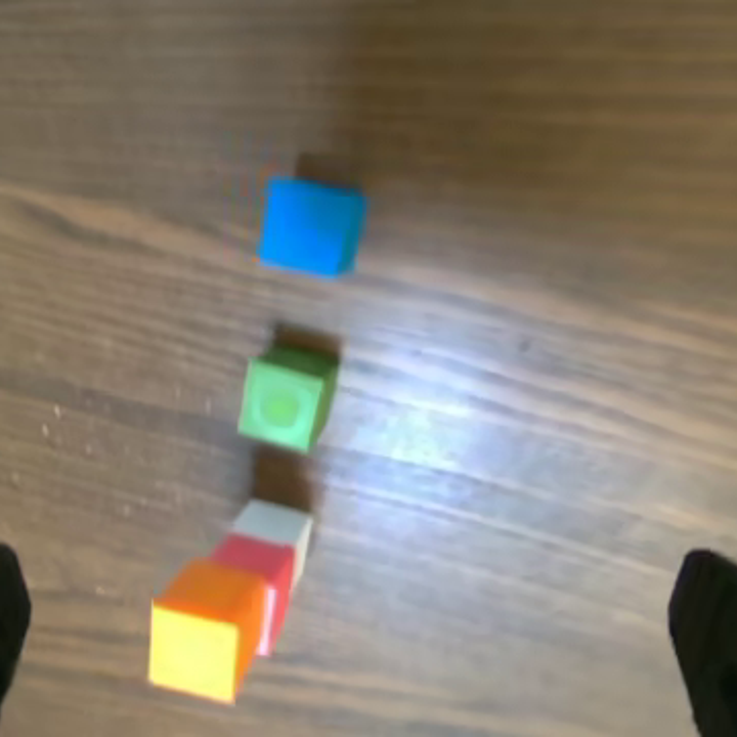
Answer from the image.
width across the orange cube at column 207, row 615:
32 mm
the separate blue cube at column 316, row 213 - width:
31 mm
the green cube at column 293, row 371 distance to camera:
219 mm
